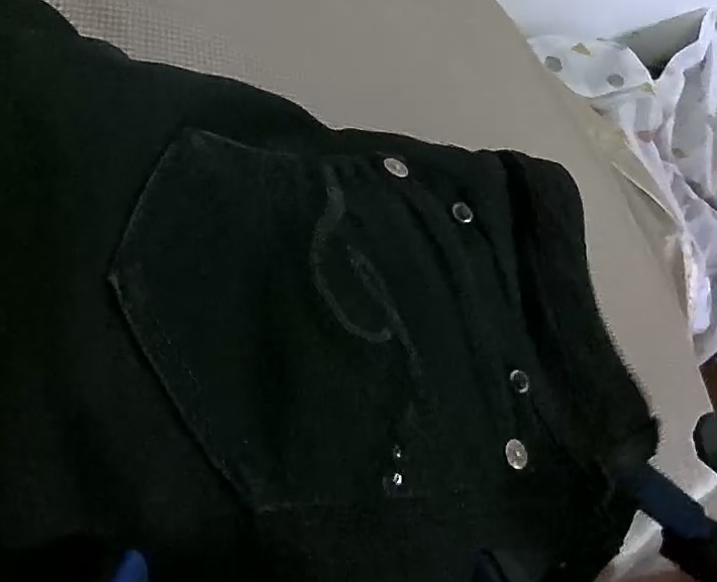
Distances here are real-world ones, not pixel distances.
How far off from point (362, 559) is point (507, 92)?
0.453 metres

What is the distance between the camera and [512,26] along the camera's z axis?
2.155 ft

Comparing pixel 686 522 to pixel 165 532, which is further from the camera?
pixel 686 522

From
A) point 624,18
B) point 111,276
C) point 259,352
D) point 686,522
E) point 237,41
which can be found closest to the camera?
point 111,276

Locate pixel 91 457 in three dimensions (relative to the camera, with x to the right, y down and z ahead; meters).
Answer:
(-0.057, 0.035, 0.121)

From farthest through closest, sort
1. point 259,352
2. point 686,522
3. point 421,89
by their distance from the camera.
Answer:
point 421,89 → point 686,522 → point 259,352

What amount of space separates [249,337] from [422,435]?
6.2 centimetres

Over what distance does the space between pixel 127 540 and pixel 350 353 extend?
0.086m

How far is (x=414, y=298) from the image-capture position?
0.211m

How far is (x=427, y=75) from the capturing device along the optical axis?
0.415 meters

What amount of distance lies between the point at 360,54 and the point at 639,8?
2.638 feet

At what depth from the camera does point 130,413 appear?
0.131 m

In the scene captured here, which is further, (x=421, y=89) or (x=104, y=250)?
(x=421, y=89)

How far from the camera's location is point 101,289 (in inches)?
5.45

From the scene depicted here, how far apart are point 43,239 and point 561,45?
3.100 feet

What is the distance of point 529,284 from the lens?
0.867 feet

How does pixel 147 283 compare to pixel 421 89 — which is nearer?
pixel 147 283

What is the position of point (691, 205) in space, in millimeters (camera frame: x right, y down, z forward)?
(540, -158, 909)

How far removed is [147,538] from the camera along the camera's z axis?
12.1cm

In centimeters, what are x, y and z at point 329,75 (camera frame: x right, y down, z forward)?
(-1.4, -11.9, 32.8)

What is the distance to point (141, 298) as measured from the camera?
0.145 meters

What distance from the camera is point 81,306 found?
0.133 meters

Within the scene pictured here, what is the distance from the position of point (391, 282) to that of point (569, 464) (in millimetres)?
100
